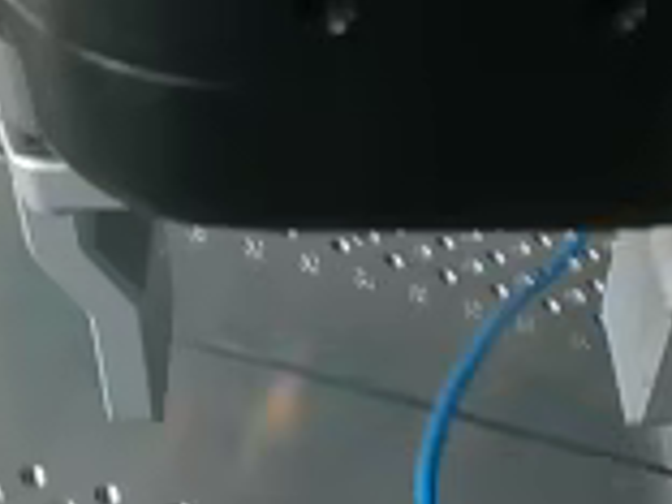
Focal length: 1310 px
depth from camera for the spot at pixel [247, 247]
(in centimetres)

around 44.6 centimetres

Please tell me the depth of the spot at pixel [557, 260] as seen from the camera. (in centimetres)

around 49.8 centimetres

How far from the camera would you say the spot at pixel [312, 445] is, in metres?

around 0.381 metres

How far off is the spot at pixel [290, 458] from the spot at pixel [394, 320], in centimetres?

around 8.2 centimetres

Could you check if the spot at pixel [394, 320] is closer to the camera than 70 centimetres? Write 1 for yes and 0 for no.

1

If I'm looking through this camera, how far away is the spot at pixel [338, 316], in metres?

around 0.432 metres

